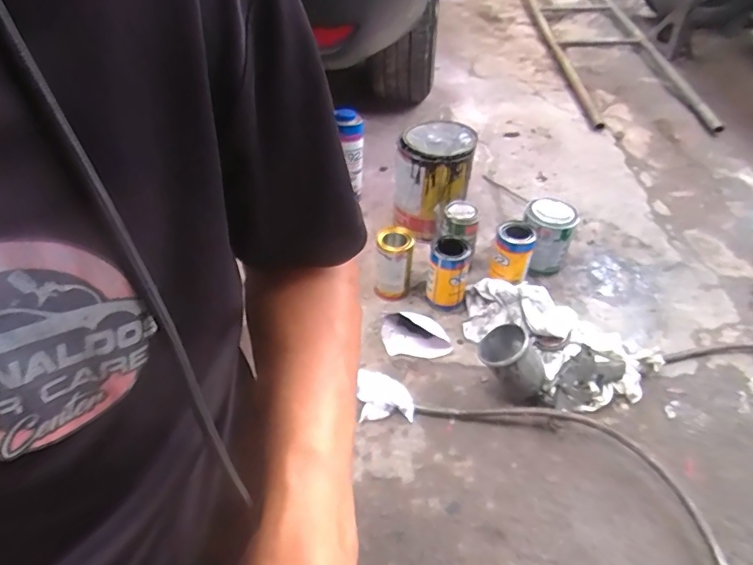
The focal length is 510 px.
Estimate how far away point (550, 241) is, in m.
0.990
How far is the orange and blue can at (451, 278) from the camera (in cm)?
95.3
